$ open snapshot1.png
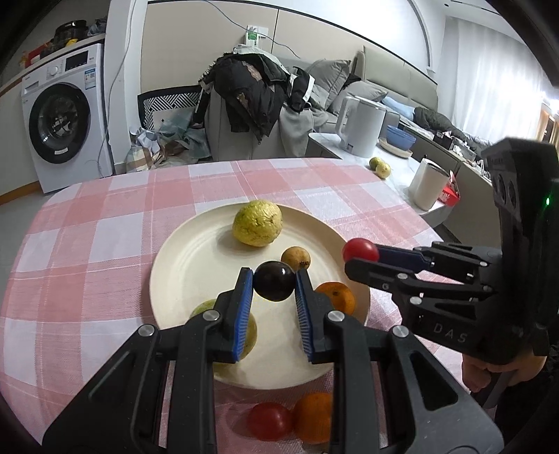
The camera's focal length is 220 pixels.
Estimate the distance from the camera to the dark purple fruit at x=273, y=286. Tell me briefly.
I'd estimate 10.9 cm.
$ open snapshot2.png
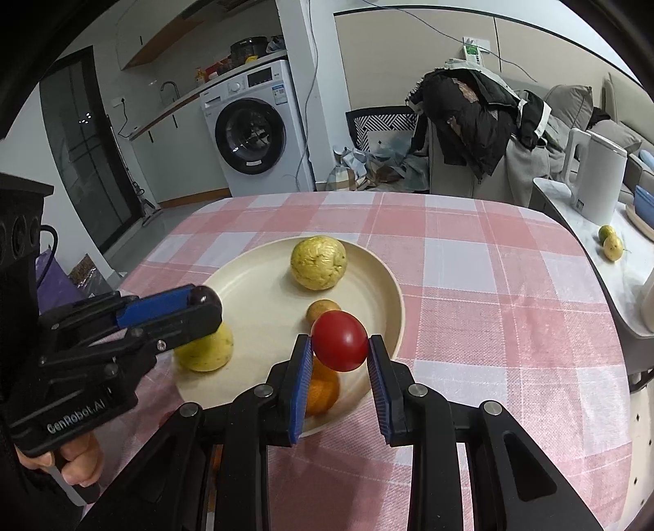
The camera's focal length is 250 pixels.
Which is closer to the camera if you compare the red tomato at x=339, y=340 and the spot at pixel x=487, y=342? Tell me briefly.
the red tomato at x=339, y=340
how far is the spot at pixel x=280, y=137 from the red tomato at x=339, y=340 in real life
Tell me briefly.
Around 119.5 cm, point to point.
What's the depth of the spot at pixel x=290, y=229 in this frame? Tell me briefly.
Looks like 27.9 cm.
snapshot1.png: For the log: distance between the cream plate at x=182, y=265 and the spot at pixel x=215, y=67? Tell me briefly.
The distance is about 97.3 cm.
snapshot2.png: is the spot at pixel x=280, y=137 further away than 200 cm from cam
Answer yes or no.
No
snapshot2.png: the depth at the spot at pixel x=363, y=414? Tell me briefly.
12.8 cm, roughly.
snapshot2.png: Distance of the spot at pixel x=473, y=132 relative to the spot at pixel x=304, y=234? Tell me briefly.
Straight line: 76.0 cm.
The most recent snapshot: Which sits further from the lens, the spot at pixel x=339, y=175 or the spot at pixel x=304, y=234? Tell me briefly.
Probably the spot at pixel x=339, y=175.
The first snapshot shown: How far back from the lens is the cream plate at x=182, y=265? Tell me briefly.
The cream plate at x=182, y=265 sits about 17.9 cm away.
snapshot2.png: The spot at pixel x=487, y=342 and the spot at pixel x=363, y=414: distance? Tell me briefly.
Just about 9.4 cm.
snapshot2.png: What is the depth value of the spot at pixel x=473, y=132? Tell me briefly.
Its depth is about 63.4 cm.
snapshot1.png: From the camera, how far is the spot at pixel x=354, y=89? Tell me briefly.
Roughly 114.0 cm from the viewpoint.
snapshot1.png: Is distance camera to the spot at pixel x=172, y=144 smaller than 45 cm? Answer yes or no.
No
